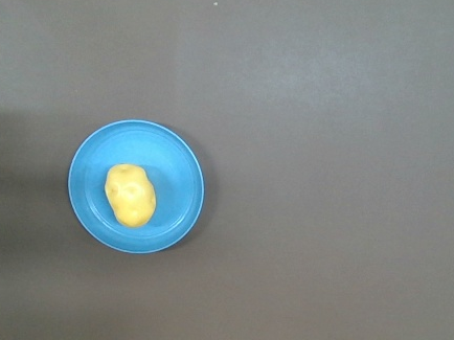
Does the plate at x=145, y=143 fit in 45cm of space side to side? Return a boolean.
True
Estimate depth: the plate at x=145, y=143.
Approximately 0.59m
